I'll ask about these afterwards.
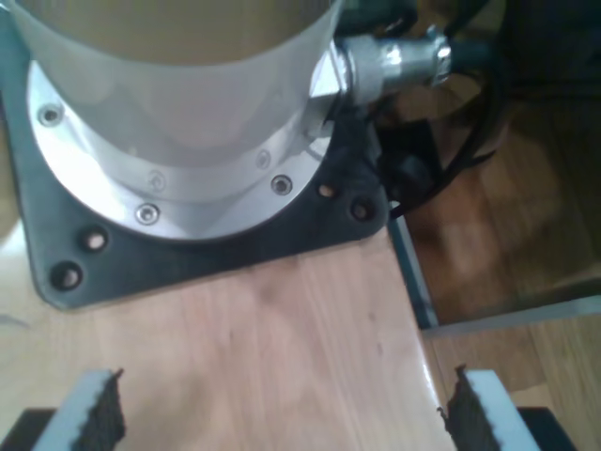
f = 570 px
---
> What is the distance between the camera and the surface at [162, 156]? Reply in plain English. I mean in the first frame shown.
It's roughly 183 mm from the lens.
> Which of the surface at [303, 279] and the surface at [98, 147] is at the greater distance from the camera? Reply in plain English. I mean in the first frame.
Looks like the surface at [303, 279].
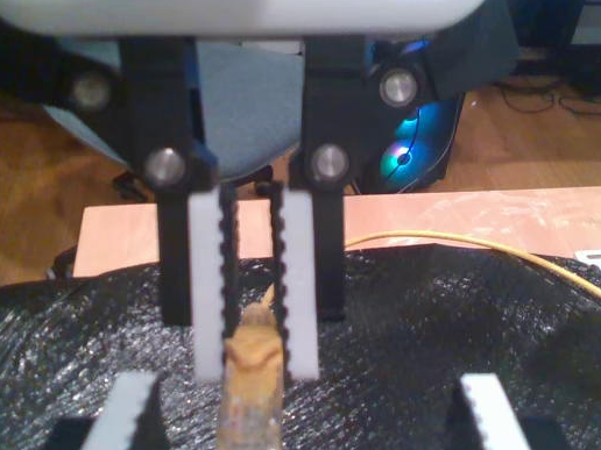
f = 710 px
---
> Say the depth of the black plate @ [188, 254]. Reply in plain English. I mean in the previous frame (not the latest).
Maybe 234 mm.
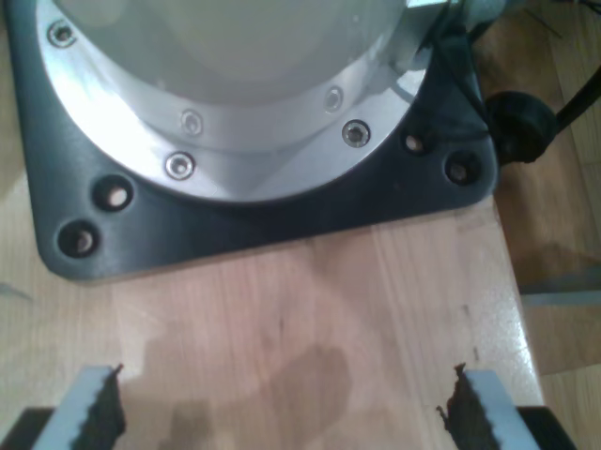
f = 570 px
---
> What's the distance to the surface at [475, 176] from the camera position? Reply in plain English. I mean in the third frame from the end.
Depth: 1075 mm.
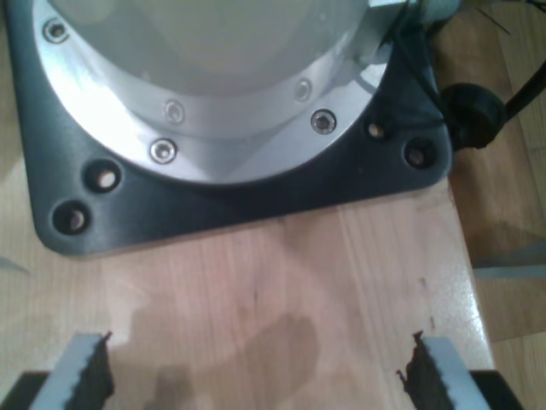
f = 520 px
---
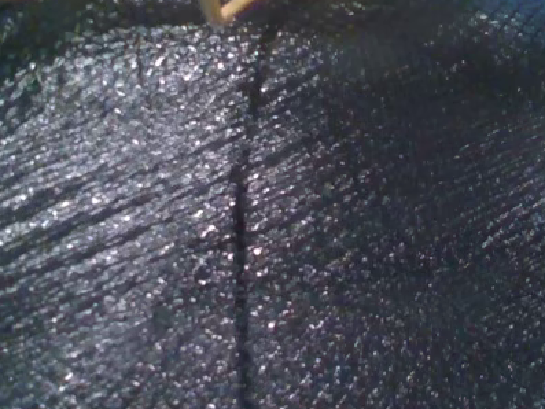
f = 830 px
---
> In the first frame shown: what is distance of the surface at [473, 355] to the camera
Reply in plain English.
Close to 992 mm.
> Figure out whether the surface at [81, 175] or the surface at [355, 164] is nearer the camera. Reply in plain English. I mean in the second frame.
The surface at [355, 164] is nearer the lens.
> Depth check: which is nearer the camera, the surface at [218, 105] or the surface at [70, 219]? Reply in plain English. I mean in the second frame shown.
the surface at [218, 105]
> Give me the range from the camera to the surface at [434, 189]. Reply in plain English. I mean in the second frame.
Looks like 1989 mm.
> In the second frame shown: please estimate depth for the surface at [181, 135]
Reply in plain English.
Roughly 136 mm from the viewpoint.
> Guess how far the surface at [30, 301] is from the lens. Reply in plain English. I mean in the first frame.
I'd estimate 223 mm.
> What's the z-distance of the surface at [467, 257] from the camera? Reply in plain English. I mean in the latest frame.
388 mm from the camera.
